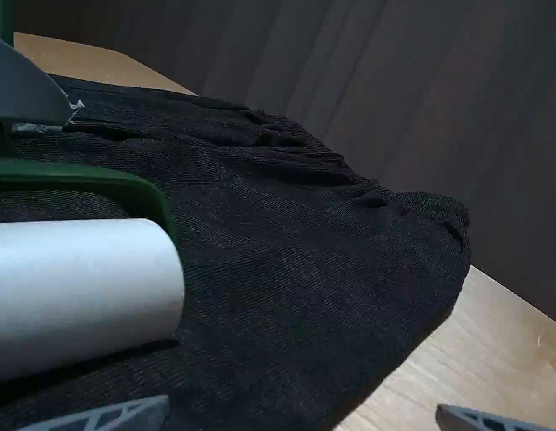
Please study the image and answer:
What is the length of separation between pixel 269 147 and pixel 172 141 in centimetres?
13.0

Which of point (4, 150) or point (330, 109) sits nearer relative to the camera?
point (4, 150)

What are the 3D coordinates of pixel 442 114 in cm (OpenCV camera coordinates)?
(41.9, -26.9, 105.2)

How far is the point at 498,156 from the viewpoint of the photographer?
973 mm

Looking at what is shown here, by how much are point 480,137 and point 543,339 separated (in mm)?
812

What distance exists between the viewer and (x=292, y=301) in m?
0.192

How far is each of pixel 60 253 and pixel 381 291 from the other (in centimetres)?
17.2

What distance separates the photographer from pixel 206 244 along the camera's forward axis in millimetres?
223

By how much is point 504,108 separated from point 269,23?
79.6 centimetres

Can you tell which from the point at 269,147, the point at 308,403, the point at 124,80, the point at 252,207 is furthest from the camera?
the point at 124,80

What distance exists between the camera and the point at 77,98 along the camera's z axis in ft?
1.217

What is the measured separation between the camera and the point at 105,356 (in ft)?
0.415

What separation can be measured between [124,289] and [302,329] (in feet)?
0.274

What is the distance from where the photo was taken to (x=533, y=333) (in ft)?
0.990

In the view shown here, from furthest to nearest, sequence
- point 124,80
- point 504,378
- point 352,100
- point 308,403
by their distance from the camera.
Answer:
point 352,100
point 124,80
point 504,378
point 308,403

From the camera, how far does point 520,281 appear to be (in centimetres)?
93.6

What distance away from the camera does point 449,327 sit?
25.5 cm

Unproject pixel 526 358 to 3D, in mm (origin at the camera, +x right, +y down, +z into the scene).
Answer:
(176, 96, 259)

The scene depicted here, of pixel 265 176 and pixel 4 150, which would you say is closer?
pixel 4 150

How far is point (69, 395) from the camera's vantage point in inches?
4.32

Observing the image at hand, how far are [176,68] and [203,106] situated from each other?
1321mm

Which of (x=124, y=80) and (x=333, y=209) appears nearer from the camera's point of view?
(x=333, y=209)

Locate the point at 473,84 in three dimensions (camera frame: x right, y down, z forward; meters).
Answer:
(0.478, -0.334, 1.004)
